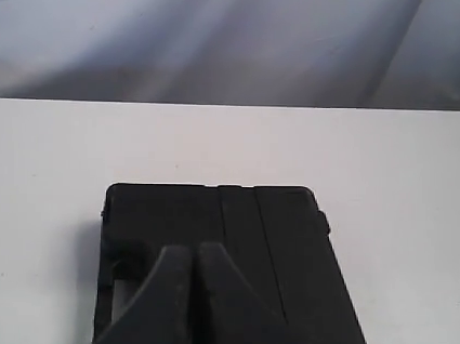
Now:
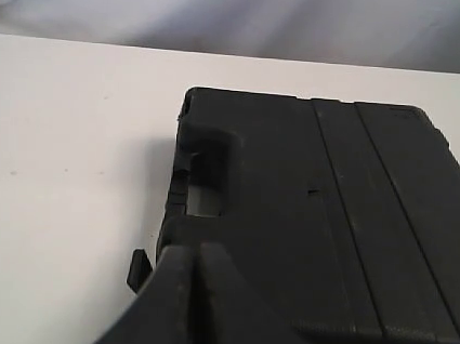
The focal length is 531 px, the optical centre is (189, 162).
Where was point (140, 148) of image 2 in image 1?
[69, 237]
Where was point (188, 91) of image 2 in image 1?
[109, 189]
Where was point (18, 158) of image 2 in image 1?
out of view
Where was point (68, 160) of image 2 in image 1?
[4, 260]
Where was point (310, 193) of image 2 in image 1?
hidden
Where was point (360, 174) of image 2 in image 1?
[254, 281]
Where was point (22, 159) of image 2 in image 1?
out of view
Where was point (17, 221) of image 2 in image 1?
out of view
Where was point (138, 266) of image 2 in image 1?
out of view
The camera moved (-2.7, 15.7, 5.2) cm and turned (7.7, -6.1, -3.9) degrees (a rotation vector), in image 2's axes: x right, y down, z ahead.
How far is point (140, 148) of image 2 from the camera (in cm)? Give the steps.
Match in image 1: (69, 237)
Lens distortion: small
Corrected for the turn = (69, 237) rotated by (-7.7, 6.1, 3.9) degrees = (118, 303)
Shift in y = 303 - 148 = 155 px
Pixels from centre = 303 - 162 = 141 px
Depth = (focal length × move down - pixels from centre × move ahead) / shift = (531 × 15.7 - 141 × 5.2) / 155 = (8336.7 - 733.2) / 155 = 7603.5 / 155 = 49.1 cm
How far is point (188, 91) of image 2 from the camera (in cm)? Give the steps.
Match in image 1: (109, 189)
Lens distortion: small
Corrected for the turn = (109, 189) rotated by (-7.7, 6.1, 3.9) degrees = (161, 257)
Shift in y = 257 - 91 = 166 px
Pixels from centre = 257 - 162 = 95 px
Depth = (focal length × move down - pixels from centre × move ahead) / shift = (531 × 15.7 - 95 × 5.2) / 166 = (8336.7 - 494) / 166 = 7842.7 / 166 = 47.2 cm
